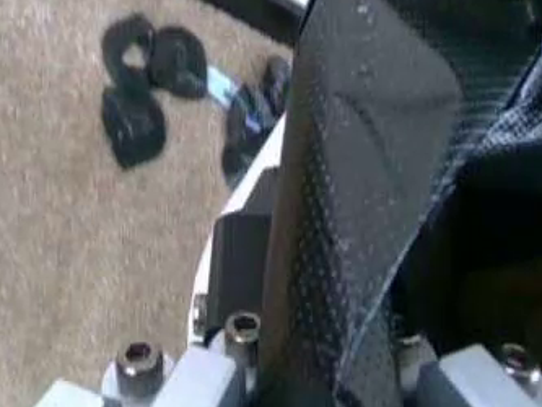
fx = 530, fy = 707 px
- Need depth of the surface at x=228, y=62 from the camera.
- 0.579 m.
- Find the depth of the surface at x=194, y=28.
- 0.564 m from the camera.
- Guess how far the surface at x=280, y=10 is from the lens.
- The camera is 0.582 m from the surface at x=280, y=10.
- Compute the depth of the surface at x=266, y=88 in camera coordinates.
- Roughly 0.585 m.
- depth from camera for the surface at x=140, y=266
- The surface at x=140, y=266 sits about 0.478 m away.
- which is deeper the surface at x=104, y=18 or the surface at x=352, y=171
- That's the surface at x=104, y=18.
